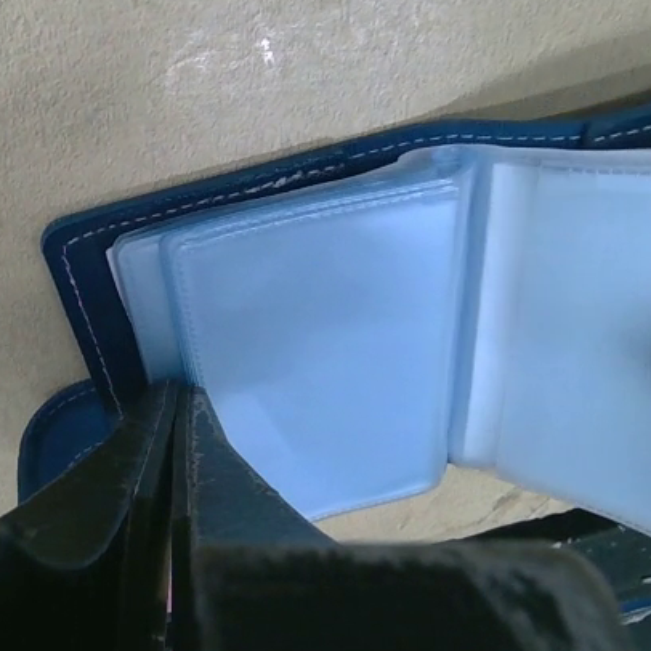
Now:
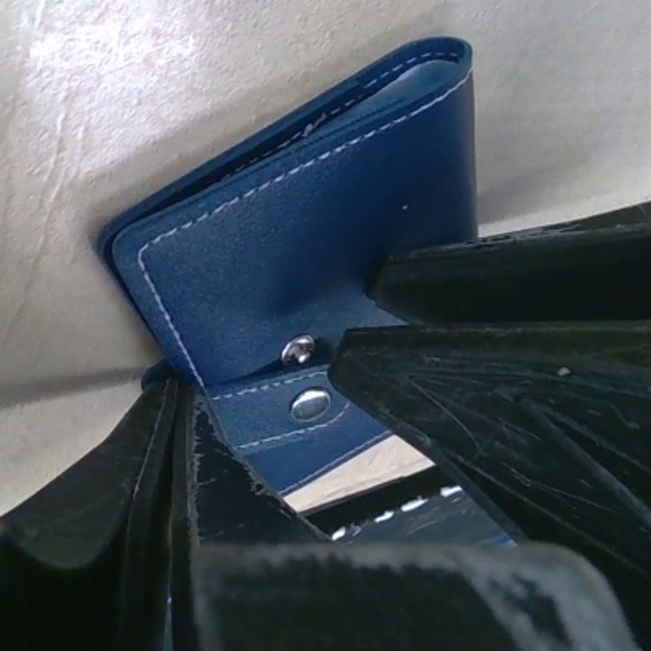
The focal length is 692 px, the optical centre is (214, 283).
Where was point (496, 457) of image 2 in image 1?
moved
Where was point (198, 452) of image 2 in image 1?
on the gripper
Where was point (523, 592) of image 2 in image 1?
on the gripper
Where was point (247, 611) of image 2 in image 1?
on the gripper
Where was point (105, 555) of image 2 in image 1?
on the gripper
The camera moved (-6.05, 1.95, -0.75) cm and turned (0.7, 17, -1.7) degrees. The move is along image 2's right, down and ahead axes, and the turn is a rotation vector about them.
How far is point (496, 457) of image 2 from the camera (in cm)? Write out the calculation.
Same point in image 1: it moved, so can't triangulate
Estimated depth ≈ 12.2 cm
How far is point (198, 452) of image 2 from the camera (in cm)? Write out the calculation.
Same point in image 1: it moves with the camera, so can't triangulate
Estimated depth ≈ 10.2 cm
